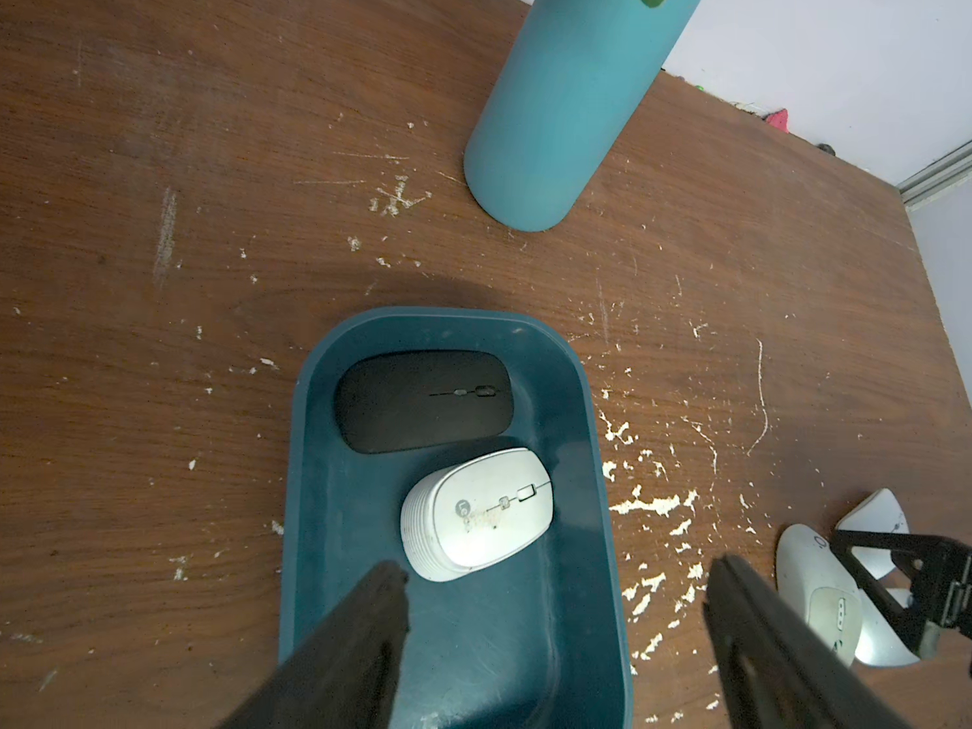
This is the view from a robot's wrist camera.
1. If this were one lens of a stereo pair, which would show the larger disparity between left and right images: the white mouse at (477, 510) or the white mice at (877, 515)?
The white mouse
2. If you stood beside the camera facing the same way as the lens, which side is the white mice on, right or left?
Right
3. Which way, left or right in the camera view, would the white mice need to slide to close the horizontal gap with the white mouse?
Left
